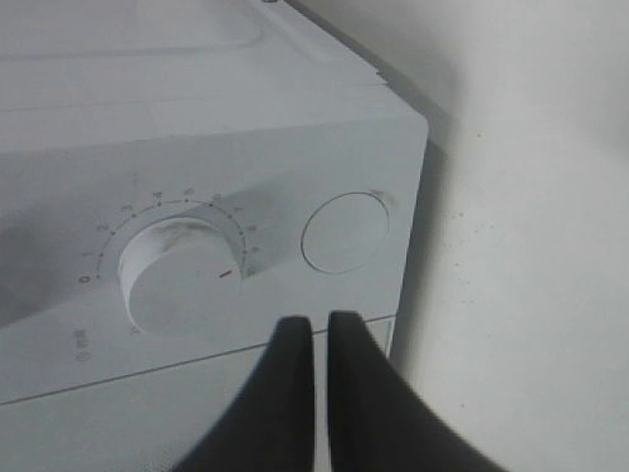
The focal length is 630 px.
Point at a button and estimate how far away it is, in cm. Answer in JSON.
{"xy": [345, 232], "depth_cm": 22.4}
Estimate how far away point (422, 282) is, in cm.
24.9
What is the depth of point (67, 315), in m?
0.201
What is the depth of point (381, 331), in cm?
25.5
